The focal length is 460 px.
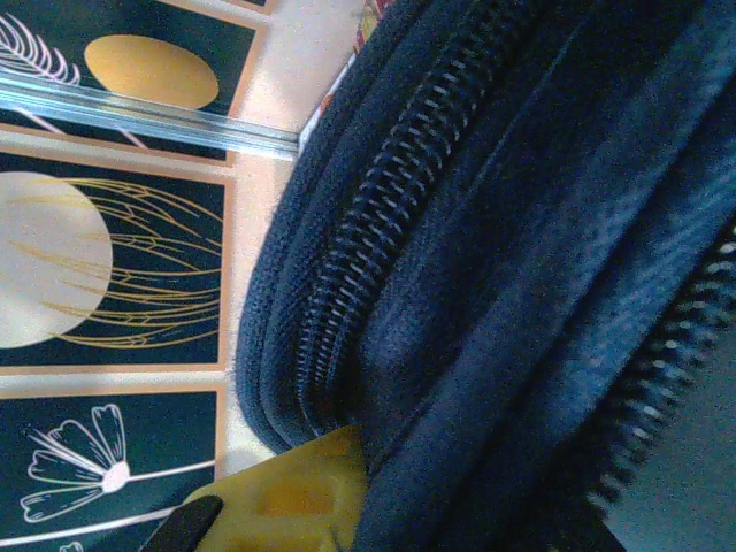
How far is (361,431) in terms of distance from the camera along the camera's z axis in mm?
84

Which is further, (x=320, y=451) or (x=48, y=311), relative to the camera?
(x=48, y=311)

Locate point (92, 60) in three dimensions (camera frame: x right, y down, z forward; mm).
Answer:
(-388, -311, 634)

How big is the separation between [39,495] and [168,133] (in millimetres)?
558

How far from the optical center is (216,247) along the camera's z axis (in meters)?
0.762

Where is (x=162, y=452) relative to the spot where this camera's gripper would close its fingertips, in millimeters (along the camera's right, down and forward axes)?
(-305, 219, 573)

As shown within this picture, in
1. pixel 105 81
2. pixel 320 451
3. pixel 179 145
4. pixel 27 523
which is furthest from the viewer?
pixel 179 145

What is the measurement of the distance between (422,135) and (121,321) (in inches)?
27.90

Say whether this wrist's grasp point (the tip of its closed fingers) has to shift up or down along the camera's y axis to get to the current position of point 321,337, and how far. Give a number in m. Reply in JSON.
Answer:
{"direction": "up", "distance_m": 0.022}

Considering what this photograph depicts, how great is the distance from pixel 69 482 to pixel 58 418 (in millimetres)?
88

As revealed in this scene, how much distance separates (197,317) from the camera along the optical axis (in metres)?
0.726

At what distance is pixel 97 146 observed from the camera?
711 mm

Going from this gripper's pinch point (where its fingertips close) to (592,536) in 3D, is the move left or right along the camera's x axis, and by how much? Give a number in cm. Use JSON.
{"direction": "right", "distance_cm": 2.5}

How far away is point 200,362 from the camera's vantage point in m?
0.714

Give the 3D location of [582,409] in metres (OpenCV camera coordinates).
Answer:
(0.030, 0.018, 0.063)

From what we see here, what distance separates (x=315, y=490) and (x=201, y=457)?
2.310 ft

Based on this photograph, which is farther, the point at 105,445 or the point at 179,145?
the point at 179,145

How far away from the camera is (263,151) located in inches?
32.64

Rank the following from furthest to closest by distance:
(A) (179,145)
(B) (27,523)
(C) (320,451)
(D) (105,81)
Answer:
(A) (179,145), (D) (105,81), (B) (27,523), (C) (320,451)

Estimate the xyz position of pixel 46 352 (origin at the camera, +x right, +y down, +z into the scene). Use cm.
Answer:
(-44.9, 10.0, 62.8)

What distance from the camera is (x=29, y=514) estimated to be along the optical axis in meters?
0.584

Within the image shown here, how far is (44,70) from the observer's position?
0.650 m

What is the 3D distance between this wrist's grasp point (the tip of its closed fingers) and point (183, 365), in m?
0.682

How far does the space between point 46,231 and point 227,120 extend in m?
0.330

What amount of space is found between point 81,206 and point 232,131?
272 millimetres

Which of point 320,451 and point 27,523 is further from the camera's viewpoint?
point 27,523

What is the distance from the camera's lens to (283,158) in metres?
0.848
